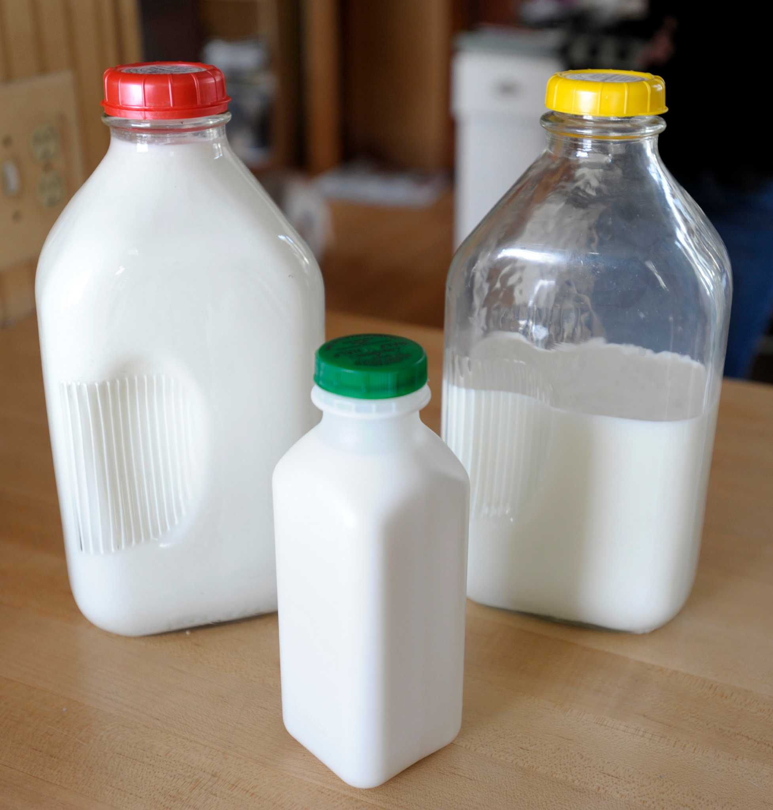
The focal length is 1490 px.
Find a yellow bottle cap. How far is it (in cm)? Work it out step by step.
Position in the image: (606, 94)
Edge pixels: (546, 92), (664, 94)
Size in pixels = √((664 - 546)² + (94 - 92)²) = 118 px
Actual size ≈ 4.8 cm
Depth = focal length · actual size / size in pixels = 1490 · 4.8 / 118 = 60.6 cm
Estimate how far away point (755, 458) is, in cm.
85.3
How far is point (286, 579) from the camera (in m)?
0.594
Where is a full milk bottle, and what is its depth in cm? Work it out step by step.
Position in the image: (173, 362)
Edge pixels: (169, 629), (173, 66)
Size in pixels = √((173 - 169)² + (629 - 66)²) = 563 px
Actual size ≈ 24.1 cm
Depth = focal length · actual size / size in pixels = 1490 · 24.1 / 563 = 63.8 cm
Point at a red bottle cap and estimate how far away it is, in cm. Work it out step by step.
Position in the image: (163, 91)
Edge pixels: (105, 91), (224, 89)
Size in pixels = √((224 - 105)² + (91 - 89)²) = 119 px
Actual size ≈ 4.8 cm
Depth = focal length · actual size / size in pixels = 1490 · 4.8 / 119 = 60.1 cm
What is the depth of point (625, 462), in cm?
65.6
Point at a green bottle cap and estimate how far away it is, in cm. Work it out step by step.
Position in the image: (371, 366)
Edge pixels: (315, 366), (426, 366)
Size in pixels = 426 - 315 = 111 px
Actual size ≈ 4.1 cm
Depth = focal length · actual size / size in pixels = 1490 · 4.1 / 111 = 55.0 cm
